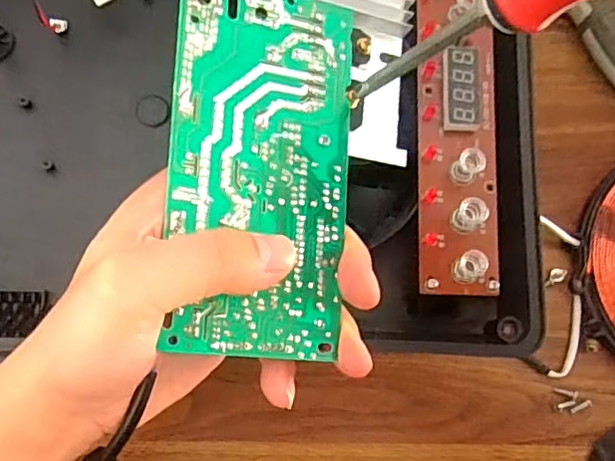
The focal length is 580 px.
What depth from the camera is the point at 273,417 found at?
0.32 meters

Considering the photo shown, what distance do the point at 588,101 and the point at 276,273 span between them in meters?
0.29

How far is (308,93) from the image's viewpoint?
242mm

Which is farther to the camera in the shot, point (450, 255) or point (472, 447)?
point (472, 447)

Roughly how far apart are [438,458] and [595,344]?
118 millimetres

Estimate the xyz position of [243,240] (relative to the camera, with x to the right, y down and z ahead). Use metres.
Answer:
(-0.022, 0.004, 0.200)

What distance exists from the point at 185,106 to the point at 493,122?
168 millimetres

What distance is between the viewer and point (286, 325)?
216 millimetres

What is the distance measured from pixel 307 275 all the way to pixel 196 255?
50mm

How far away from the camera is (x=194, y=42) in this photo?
0.23 m

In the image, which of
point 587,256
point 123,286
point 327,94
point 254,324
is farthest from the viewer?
point 587,256

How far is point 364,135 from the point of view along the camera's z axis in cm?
26.2

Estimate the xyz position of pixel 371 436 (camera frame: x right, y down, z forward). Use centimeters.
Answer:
(3.8, 12.2, 32.5)

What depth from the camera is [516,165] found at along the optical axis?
307 mm

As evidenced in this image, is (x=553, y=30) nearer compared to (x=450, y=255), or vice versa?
(x=450, y=255)

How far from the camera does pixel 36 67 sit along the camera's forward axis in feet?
1.14

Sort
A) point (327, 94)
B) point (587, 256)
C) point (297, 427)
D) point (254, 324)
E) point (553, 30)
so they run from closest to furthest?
point (254, 324)
point (327, 94)
point (297, 427)
point (587, 256)
point (553, 30)

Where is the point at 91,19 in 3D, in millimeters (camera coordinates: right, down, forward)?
(-127, -120, 354)

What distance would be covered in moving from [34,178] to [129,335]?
0.598 ft

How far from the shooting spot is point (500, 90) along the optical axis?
0.32 metres

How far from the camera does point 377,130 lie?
0.865 ft

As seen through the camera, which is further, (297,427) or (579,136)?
(579,136)

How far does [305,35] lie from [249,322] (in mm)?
118
